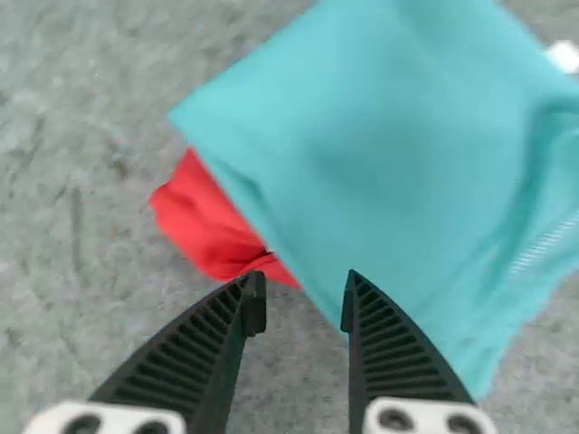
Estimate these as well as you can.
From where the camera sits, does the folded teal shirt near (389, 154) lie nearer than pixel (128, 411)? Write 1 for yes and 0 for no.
0
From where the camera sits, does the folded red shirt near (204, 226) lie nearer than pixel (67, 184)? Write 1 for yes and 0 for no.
1
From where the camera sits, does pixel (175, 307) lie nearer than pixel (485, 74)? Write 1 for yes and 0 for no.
0
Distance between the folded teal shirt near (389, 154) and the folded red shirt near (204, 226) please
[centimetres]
9.0
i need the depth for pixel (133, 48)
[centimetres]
22.2
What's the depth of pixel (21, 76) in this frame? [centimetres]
21.4
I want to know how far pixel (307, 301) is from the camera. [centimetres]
24.1
